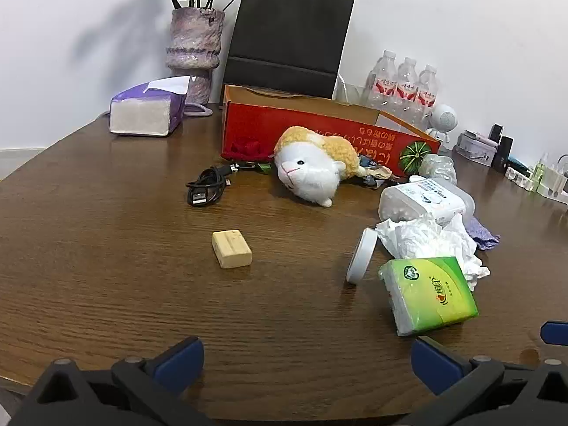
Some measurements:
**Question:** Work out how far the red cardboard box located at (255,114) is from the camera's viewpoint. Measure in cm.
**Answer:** 37.8 centimetres

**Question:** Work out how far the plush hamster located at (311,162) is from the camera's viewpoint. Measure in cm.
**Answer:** 30.9 centimetres

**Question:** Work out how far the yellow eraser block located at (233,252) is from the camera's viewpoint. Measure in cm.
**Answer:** 21.9 centimetres

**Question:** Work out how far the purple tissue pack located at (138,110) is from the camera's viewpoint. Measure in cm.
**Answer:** 40.1 centimetres

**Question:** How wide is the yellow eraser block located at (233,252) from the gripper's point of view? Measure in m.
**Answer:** 0.024 metres

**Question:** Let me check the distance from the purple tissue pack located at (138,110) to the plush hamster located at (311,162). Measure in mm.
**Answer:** 298 millimetres

